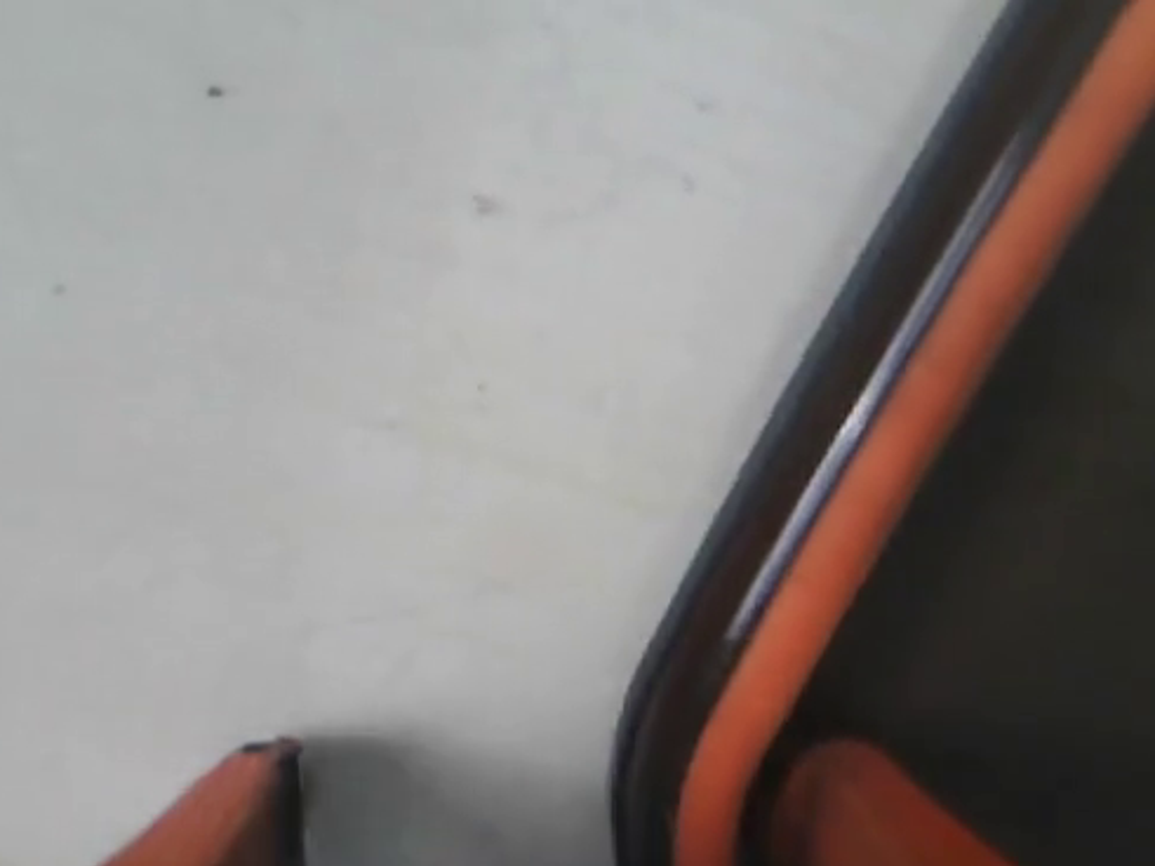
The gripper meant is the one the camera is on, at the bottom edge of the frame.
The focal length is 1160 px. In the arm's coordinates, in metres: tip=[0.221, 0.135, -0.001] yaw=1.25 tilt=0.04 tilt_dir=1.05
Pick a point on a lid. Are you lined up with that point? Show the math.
Lid: pixel (1085, 469)
Spot straight below the gripper: (551, 737)
Gap right in the picture ≈ 0.055 m
Gap up in the picture ≈ 0.035 m
Picture right, in the arm's axes = (cos(yaw), sin(yaw)) = (cos(1.25), sin(1.25)) = (0.315, 0.949)
Picture up, in the arm's axes = (-sin(yaw), cos(yaw)) = (-0.949, 0.315)
Move = gap right * picture right + gap up * picture up = 0.055 * (0.315, 0.949) + 0.035 * (-0.949, 0.315) = (-0.016, 0.063) m
Goal = tip + move = (0.221, 0.135) + (-0.016, 0.063) = (0.205, 0.198) m
Distance to move = sqrt((-0.016)^2 + 0.063^2) = 0.065 m
Lined up (within 0.02 m)? 0.065 >= 0.02, so no
